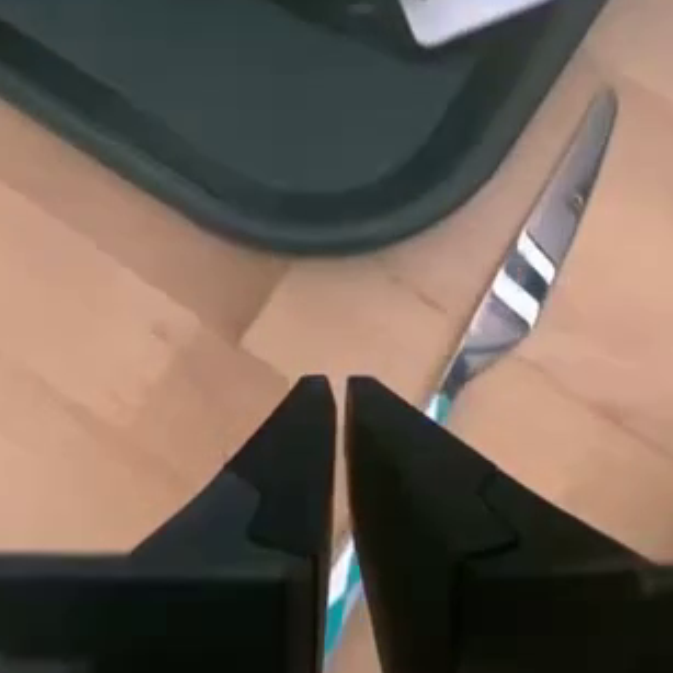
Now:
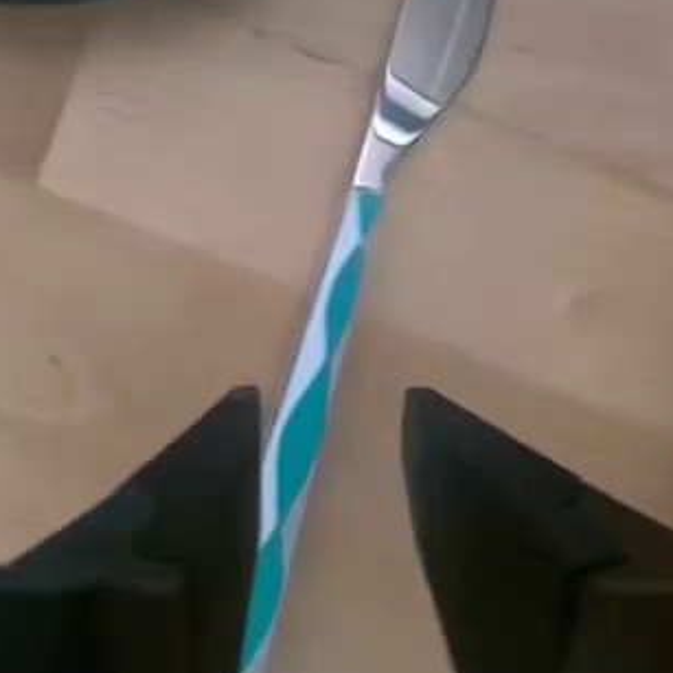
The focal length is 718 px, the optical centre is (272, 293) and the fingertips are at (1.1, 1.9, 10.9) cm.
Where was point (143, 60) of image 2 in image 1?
[322, 283]
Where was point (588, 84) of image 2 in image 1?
[598, 359]
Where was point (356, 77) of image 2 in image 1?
[451, 321]
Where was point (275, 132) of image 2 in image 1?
[394, 344]
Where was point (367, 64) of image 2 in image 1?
[460, 314]
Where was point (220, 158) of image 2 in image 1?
[356, 352]
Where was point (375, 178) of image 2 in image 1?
[452, 386]
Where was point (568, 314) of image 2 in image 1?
[562, 496]
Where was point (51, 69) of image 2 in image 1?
[265, 278]
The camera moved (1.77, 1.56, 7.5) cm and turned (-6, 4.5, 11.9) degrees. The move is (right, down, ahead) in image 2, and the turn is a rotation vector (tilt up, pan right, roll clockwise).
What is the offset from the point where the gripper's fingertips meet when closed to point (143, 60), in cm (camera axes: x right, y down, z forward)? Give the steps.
Same point in image 1: (322, 283)
Lens distortion: small
With the camera's turn undone = (322, 283) rotated by (6, -4.5, -11.9) degrees = (255, 204)
Shift in y = 204 - 60 = 144 px
Pixels from centre = 204 - 293 = -89 px
Depth = (focal length * move down - pixels from centre * move ahead) / shift = (718 * 1.56 - (-89) * 7.5) / 144 = (1120.08 - (-667.5)) / 144 = 1787.58 / 144 = 12.4 cm
Right of the camera = (x - centre x) * depth / focal length = (143 - 272) * 12.4 / 718 = -2.2 cm
Down from the camera = (y - centre y) * depth / focal length = (60 - 293) * 12.4 / 718 = -4.0 cm
Offset = (right, down, depth) - fingertips = (-2.2, -4.0, 12.4) - (1.1, 1.9, 10.9) = (-3.3, -5.9, 1.5) cm
Between the fingers? no
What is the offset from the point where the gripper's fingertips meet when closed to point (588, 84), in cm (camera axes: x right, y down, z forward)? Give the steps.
Same point in image 1: (598, 359)
Lens distortion: small
With the camera's turn undone = (598, 359) rotated by (6, -4.5, -11.9) degrees = (531, 223)
Shift in y = 223 - 84 = 139 px
Pixels from centre = 223 - 293 = -70 px
Depth = (focal length * move down - pixels from centre * move ahead) / shift = (718 * 1.56 - (-70) * 7.5) / 139 = (1120.08 - (-525)) / 139 = 1645.08 / 139 = 11.8 cm
Right of the camera = (x - centre x) * depth / focal length = (588 - 272) * 11.8 / 718 = 5.2 cm
Down from the camera = (y - centre y) * depth / focal length = (84 - 293) * 11.8 / 718 = -3.4 cm
Offset = (right, down, depth) - fingertips = (5.2, -3.4, 11.8) - (1.1, 1.9, 10.9) = (4.1, -5.3, 0.9) cm
Between the fingers? no
